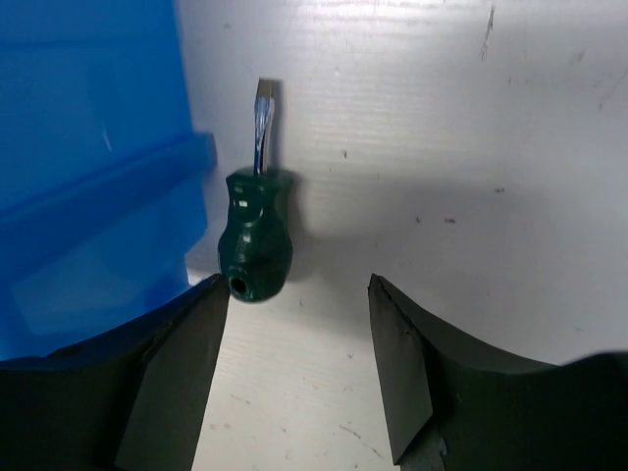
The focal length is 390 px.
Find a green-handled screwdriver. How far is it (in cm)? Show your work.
Position in the image: (253, 244)
Edge pixels: (229, 189), (289, 189)
Size in pixels = 289 - 229 = 60 px
True size ≈ 2.6 cm
Distance from the camera = focal length * true size / size in pixels = 390 * 2.6 / 60 = 16.9 cm
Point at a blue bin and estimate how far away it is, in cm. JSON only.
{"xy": [105, 162], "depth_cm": 12.7}
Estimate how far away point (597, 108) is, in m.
0.12
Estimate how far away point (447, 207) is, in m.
0.16
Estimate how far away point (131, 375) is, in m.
0.07
